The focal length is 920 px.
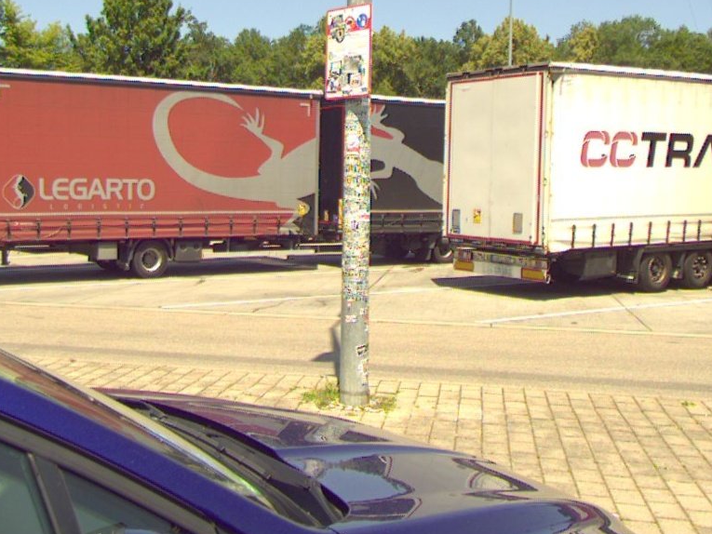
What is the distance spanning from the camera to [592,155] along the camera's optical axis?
17.1 meters

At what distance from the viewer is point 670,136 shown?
18.4 m

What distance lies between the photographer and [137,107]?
1831cm

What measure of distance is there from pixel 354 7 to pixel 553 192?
35.0 ft

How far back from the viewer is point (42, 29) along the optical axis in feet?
137

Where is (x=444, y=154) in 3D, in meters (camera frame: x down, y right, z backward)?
(-2.10, 1.66, -18.05)

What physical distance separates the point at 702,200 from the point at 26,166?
13281mm

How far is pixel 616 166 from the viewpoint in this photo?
17502 millimetres

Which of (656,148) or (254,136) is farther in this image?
(254,136)

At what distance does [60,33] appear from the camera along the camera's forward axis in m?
44.1

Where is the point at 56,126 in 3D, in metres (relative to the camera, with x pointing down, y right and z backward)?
(-2.65, -5.88, -17.29)

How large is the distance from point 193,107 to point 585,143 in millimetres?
7887

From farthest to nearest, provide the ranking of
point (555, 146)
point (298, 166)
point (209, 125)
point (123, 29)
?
point (123, 29)
point (298, 166)
point (209, 125)
point (555, 146)

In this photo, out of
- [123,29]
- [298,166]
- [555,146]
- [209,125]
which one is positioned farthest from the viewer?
[123,29]

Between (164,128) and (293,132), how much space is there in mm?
3265

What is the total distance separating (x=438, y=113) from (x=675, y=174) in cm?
466

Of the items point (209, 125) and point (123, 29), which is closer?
point (209, 125)

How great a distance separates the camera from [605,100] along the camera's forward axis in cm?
1721

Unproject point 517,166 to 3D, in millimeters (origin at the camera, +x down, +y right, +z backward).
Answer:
(-1713, 2785, -16664)

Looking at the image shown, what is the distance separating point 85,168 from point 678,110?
11600mm

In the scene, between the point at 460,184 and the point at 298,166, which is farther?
the point at 298,166

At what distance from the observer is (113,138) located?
18050 millimetres

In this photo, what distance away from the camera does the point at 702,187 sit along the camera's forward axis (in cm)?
1920
